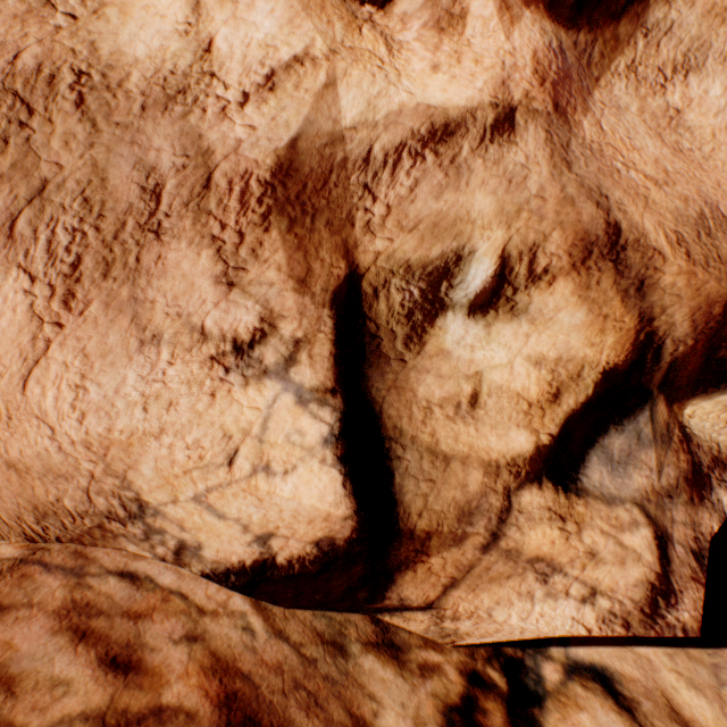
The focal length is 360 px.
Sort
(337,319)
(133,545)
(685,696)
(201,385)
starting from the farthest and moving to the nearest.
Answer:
(685,696)
(133,545)
(337,319)
(201,385)

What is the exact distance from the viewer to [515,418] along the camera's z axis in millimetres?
2611

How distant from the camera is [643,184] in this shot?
104 inches

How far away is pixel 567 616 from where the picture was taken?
102 inches

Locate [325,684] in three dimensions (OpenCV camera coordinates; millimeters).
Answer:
(-245, 2064, 2338)

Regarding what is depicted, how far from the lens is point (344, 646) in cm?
264

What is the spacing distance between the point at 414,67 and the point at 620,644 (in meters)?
5.09

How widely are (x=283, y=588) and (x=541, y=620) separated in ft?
6.11

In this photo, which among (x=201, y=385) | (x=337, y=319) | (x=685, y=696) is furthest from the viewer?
(x=685, y=696)

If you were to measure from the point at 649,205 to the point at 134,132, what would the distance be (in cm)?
337

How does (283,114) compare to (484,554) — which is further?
(484,554)

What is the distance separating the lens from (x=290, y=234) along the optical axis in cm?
226

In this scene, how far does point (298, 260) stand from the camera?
89.7 inches

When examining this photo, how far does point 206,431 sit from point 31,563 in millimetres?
1529

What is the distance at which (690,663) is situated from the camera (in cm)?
333

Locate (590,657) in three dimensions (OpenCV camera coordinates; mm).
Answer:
(2024, 2622, 3246)

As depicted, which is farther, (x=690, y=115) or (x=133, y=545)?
(x=690, y=115)

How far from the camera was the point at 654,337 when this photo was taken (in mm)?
2668

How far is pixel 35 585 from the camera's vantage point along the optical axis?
2234mm

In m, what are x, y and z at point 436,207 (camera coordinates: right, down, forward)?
(0.48, -1.03, 2.40)

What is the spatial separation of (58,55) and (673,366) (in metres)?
4.50

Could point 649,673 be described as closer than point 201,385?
No

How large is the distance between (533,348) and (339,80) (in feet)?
7.15
